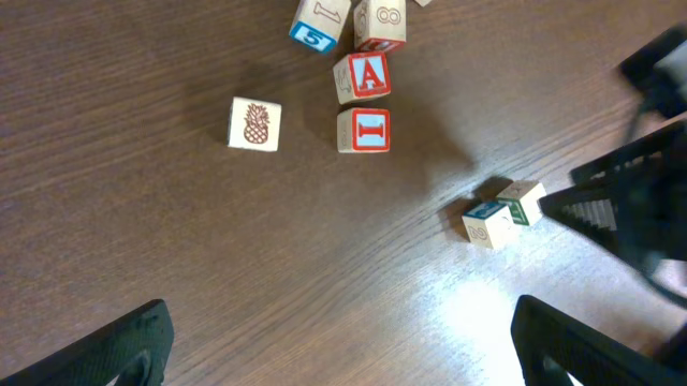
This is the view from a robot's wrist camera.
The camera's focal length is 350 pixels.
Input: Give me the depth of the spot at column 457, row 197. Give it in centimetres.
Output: 32.0 centimetres.
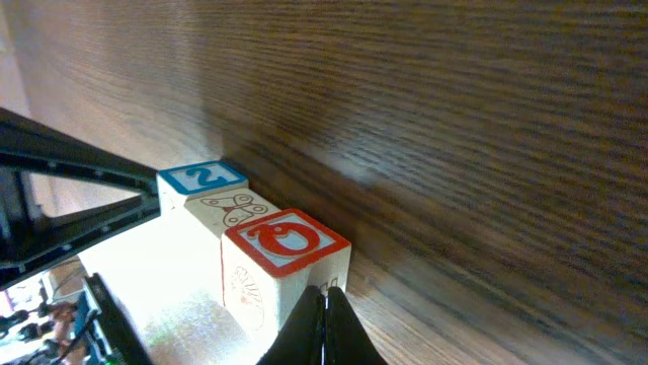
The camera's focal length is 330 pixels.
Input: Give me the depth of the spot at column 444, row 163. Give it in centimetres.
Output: 8.1 centimetres.
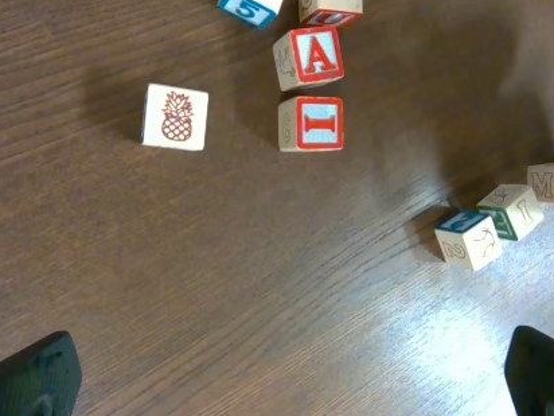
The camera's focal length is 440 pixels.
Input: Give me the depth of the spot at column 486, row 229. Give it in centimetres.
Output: 29.8 centimetres.
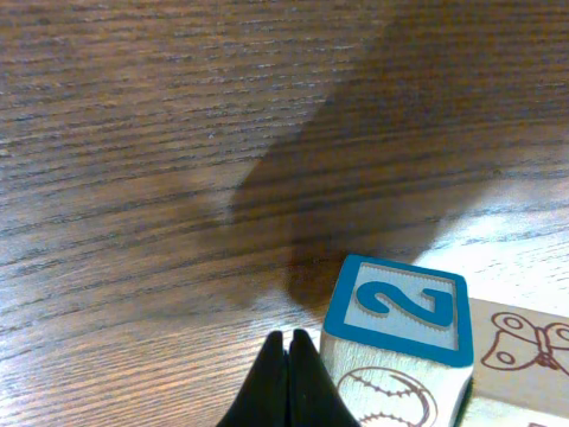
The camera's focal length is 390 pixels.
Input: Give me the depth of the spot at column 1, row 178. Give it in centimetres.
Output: 7.0 centimetres.
